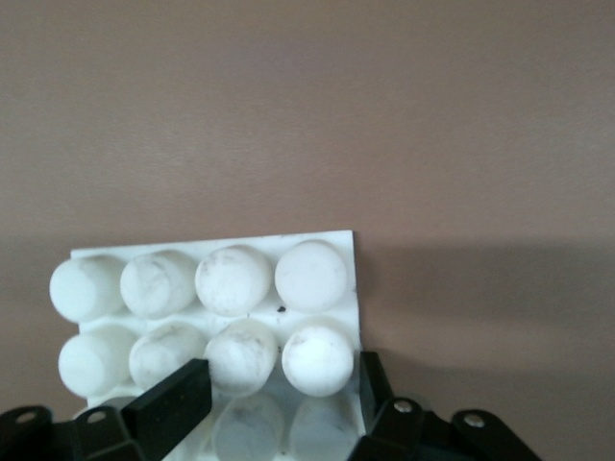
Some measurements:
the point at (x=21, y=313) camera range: 7.1 inches
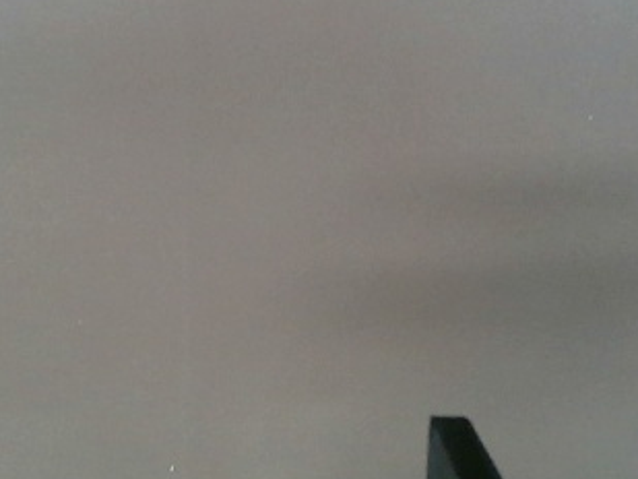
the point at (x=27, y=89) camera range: 21.9 inches
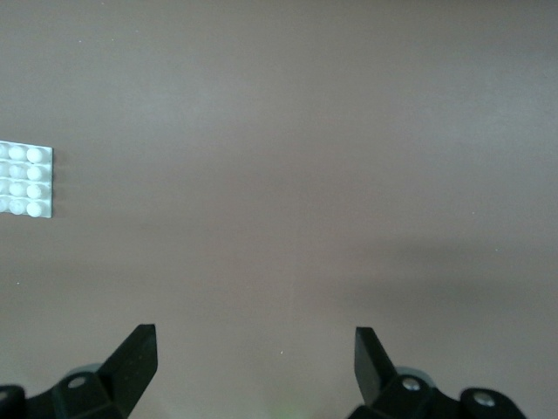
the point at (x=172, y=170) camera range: 23.2 inches
